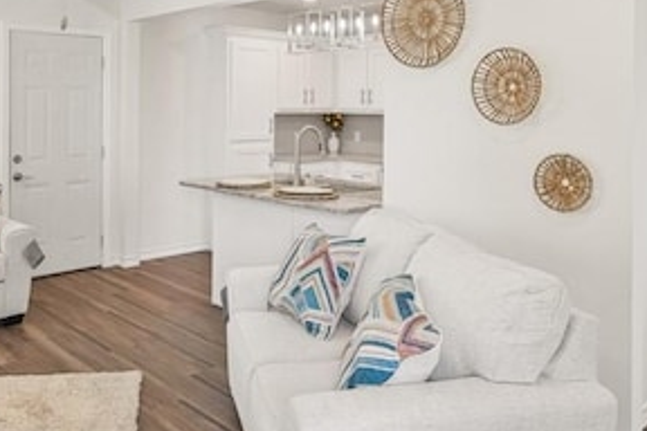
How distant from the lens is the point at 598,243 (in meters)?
3.00

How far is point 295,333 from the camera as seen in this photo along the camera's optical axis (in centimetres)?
294

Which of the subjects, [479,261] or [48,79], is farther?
[48,79]

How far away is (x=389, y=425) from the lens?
195 centimetres

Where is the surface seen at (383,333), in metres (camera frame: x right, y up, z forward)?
(0.19, -0.38, 2.30)

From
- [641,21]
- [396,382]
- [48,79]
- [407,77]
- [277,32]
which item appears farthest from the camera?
[277,32]

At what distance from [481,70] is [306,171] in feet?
12.1

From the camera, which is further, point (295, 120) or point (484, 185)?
point (295, 120)

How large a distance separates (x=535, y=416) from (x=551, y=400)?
0.08 meters

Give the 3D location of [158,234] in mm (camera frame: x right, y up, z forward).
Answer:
(-1617, -165, 6316)

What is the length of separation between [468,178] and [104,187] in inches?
142

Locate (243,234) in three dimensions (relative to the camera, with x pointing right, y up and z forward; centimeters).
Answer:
(-58, -11, 463)

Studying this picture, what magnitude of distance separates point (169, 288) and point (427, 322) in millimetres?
3486

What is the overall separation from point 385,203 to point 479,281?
1.51 m

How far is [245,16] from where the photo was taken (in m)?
6.49

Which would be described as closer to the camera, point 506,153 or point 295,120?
point 506,153

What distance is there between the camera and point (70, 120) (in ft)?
18.0

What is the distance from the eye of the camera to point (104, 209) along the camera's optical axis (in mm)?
5818

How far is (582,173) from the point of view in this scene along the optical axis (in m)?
2.99

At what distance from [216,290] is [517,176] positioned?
253cm

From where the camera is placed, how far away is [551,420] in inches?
82.7

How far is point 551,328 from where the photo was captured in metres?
2.20

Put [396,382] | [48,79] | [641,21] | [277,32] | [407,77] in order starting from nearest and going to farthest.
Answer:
[396,382] → [641,21] → [407,77] → [48,79] → [277,32]
